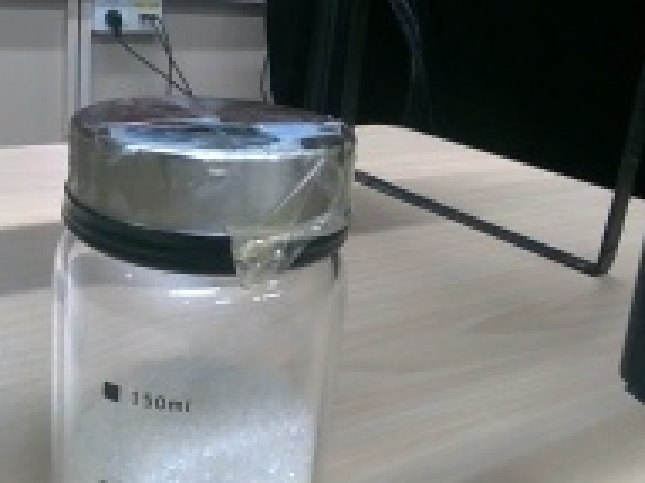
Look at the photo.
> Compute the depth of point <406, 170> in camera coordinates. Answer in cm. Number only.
76.4
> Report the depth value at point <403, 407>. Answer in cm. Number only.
34.8
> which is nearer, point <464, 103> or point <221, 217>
point <221, 217>
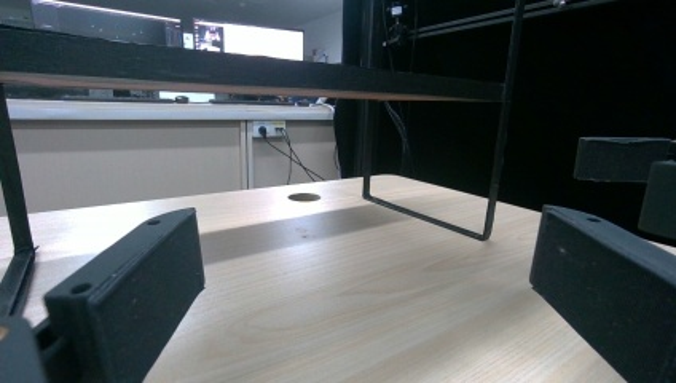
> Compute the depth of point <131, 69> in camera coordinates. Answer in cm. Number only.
24.3
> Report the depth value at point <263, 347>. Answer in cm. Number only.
26.8
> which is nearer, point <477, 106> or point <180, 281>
point <180, 281>
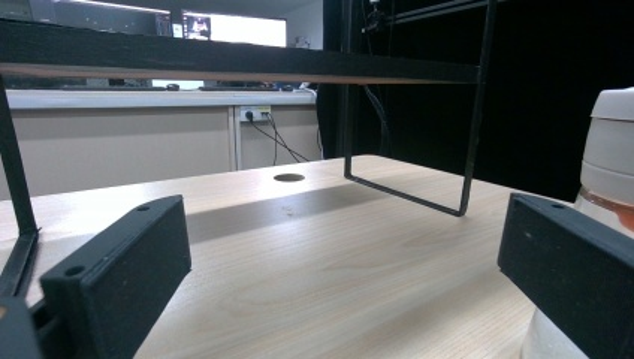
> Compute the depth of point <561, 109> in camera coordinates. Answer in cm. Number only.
94.7
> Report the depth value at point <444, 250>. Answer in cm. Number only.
39.6
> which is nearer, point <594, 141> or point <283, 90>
point <594, 141>
